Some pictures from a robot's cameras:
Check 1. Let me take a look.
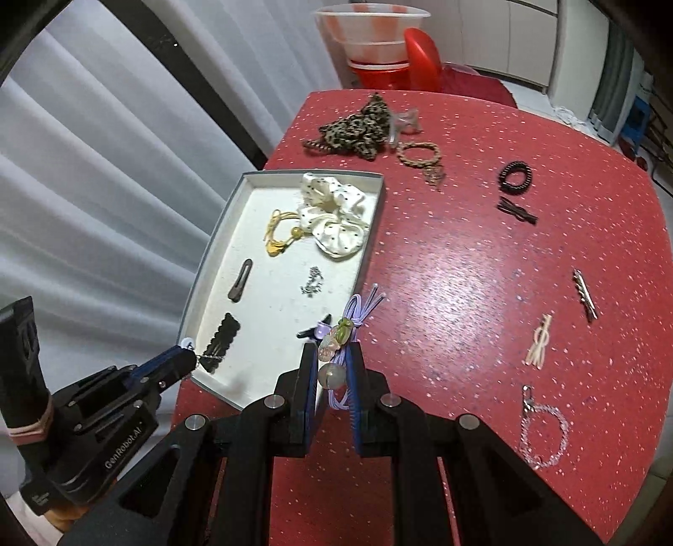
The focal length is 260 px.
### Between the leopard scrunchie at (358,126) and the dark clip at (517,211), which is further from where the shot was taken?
The leopard scrunchie.

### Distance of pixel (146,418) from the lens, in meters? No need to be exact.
0.10m.

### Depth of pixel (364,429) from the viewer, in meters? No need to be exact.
0.06m.

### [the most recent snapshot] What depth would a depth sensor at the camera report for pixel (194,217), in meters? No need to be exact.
0.46m.

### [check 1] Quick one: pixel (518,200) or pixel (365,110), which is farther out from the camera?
Pixel (365,110).

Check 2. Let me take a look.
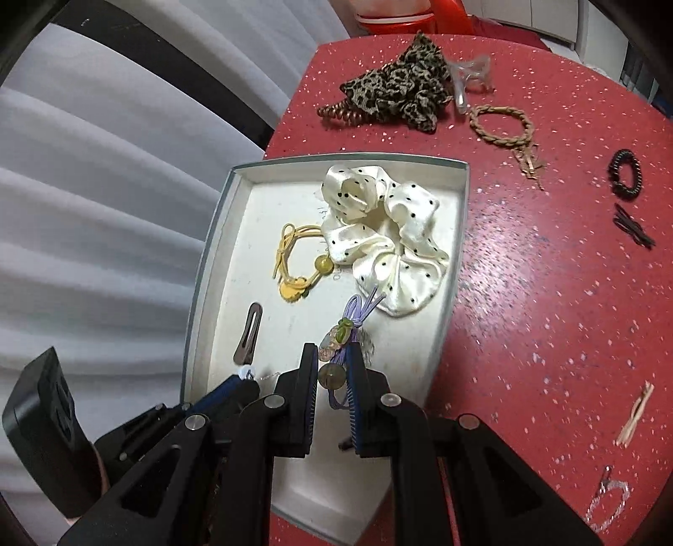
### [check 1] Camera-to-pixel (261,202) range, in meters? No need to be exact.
0.35m.

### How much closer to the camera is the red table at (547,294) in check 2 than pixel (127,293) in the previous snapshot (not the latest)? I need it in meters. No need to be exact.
0.26m.

